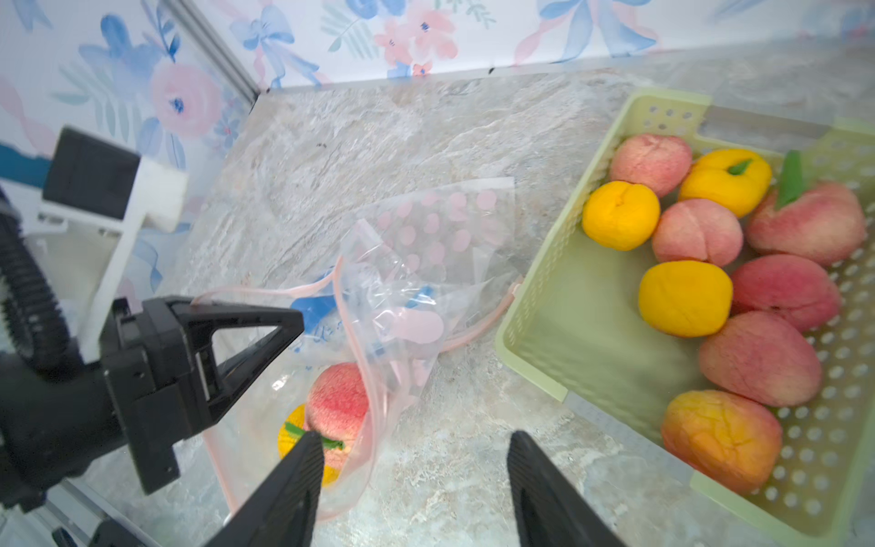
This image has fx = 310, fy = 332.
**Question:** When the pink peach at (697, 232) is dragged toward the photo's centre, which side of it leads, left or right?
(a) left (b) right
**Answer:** (a) left

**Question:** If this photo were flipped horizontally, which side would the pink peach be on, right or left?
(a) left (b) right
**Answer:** (a) left

